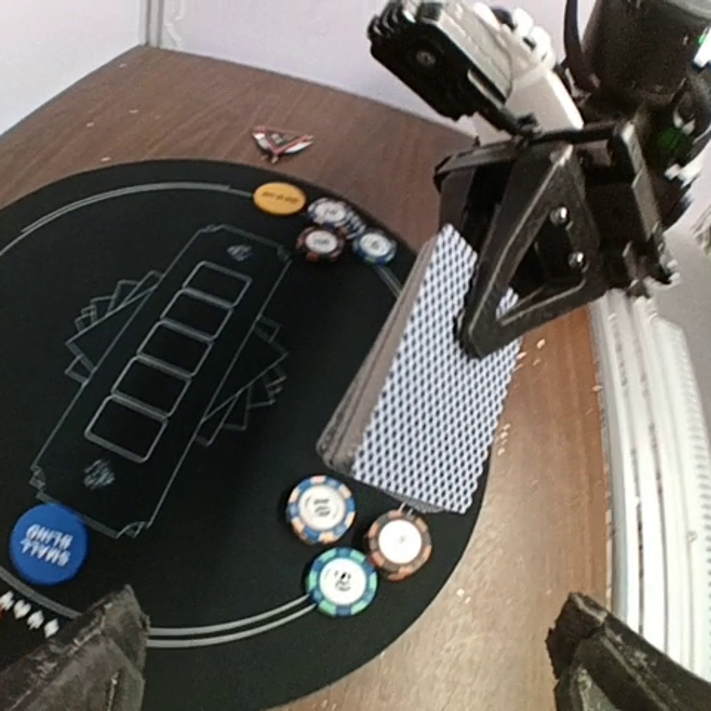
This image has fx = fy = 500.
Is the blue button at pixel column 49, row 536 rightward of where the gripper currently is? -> nope
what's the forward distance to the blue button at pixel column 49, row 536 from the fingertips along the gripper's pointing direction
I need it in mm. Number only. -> 118
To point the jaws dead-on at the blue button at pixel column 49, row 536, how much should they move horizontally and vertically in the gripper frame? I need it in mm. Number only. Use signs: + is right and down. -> [-173, 102]
